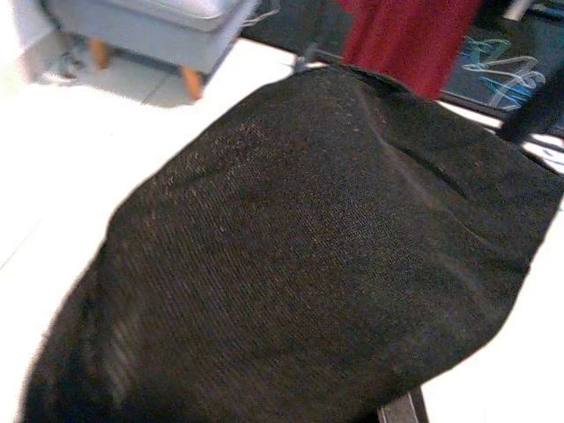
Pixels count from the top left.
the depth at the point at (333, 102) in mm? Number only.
85

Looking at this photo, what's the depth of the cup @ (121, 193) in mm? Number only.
not in the image

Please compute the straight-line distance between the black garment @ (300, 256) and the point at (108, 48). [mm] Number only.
1290

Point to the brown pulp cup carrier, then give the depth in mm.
not visible

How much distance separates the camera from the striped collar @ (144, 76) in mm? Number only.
striped collar not visible

